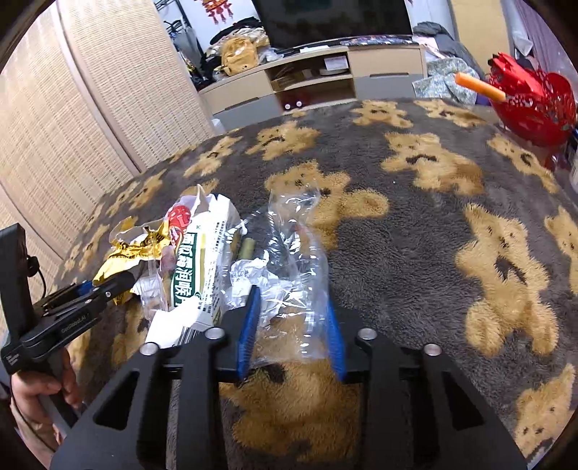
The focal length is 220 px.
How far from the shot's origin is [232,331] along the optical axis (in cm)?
7.9

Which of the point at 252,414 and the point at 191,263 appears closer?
the point at 252,414

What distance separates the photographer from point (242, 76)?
3.632 ft

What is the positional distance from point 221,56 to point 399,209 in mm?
1622

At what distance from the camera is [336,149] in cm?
25.5

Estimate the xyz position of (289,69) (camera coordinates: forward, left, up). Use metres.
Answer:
(1.137, -0.004, 1.083)

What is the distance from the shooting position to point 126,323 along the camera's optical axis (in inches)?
7.08

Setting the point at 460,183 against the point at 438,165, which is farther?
the point at 438,165

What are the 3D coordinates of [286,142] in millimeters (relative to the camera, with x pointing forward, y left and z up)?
(306, 3, 139)

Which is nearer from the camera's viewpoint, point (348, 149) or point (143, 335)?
point (143, 335)

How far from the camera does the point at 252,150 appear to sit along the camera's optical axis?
325 mm

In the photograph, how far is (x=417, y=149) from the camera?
0.213m

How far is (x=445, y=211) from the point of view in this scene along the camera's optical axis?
0.495 ft

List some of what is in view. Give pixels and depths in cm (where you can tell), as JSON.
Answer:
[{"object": "clear plastic bag", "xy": [293, 250]}, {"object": "white-and-green packet", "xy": [206, 260], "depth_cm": 15.3}]

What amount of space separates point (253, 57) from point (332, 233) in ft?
4.819

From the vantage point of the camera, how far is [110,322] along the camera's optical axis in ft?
0.614

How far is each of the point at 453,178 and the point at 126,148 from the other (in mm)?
888

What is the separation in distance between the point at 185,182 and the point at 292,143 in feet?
0.610
